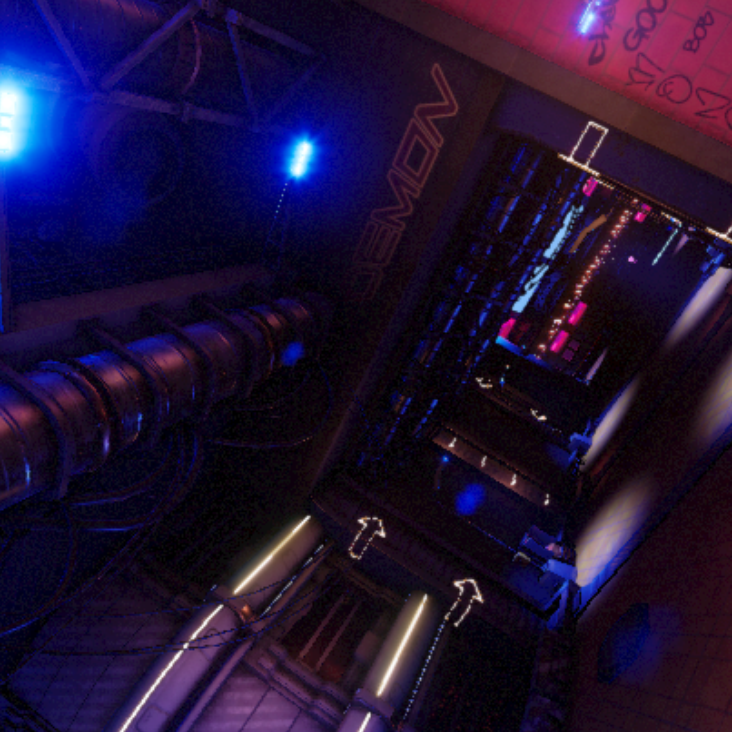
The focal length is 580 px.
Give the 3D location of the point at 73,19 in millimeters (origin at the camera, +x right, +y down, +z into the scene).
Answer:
(-4485, -5261, 9445)

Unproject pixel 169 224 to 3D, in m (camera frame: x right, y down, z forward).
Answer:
(-6.26, -4.42, 19.05)

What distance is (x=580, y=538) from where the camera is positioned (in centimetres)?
2245

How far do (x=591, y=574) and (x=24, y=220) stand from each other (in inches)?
873

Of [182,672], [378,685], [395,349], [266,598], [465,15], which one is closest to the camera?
[465,15]

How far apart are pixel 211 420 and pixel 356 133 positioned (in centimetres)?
920

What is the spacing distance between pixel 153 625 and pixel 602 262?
186ft

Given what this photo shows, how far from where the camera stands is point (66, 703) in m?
14.0

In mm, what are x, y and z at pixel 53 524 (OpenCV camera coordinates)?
(-4705, 2407, 8590)

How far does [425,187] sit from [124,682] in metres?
14.6

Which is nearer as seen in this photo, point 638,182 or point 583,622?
point 638,182

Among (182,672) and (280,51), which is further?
(280,51)

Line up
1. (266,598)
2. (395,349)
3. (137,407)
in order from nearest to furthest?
(137,407) → (266,598) → (395,349)

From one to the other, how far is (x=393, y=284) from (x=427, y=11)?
6.10m

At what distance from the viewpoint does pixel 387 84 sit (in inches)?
591

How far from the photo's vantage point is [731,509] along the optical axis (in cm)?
1272

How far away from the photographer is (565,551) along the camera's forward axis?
21.4 m

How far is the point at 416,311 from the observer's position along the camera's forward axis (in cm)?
1894

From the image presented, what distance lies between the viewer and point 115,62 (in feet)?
34.7

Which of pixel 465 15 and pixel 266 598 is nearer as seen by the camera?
pixel 465 15

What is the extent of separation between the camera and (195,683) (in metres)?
13.6

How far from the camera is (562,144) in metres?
13.9

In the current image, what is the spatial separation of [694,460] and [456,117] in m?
11.4
